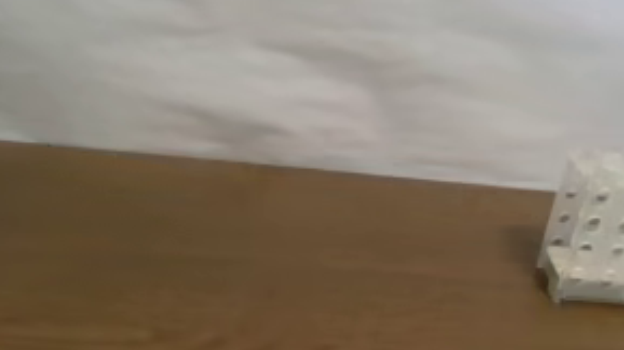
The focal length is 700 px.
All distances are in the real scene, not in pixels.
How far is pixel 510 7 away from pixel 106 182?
14.06 inches

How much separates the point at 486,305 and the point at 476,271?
0.045 meters

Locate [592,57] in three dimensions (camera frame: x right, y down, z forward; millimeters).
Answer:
(233, -96, 598)

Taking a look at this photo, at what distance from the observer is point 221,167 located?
0.628 metres

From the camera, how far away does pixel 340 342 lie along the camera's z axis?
0.410m

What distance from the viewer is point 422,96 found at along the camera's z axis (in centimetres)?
61.5

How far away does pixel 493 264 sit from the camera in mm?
511

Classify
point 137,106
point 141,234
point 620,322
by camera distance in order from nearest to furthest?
point 620,322 → point 141,234 → point 137,106

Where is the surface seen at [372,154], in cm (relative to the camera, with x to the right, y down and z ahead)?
(5.4, -1.7, 63.9)

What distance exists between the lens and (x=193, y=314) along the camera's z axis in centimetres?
42.3

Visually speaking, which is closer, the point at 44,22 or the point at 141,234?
the point at 141,234

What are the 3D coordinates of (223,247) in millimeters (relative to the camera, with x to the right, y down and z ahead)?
(-63, 53, 500)

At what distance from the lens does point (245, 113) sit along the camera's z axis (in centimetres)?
62.5

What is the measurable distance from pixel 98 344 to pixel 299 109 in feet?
0.989

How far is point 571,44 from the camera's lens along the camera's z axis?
1.949 ft

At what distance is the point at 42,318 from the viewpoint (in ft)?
1.328

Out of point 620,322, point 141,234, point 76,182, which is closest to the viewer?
point 620,322

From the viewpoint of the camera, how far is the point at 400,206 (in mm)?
588

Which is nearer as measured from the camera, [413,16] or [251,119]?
[413,16]

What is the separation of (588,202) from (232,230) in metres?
0.250

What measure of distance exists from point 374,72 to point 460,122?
88 millimetres

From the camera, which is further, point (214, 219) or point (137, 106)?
point (137, 106)

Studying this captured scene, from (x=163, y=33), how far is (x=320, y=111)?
0.147 meters
